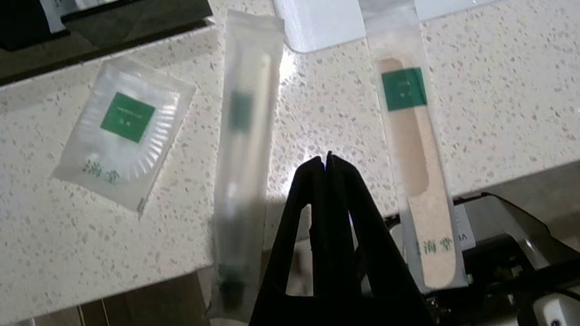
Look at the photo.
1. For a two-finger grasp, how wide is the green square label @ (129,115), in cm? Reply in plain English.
2.9 cm or so.
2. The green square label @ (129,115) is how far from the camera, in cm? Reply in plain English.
The camera is 28.0 cm from the green square label @ (129,115).
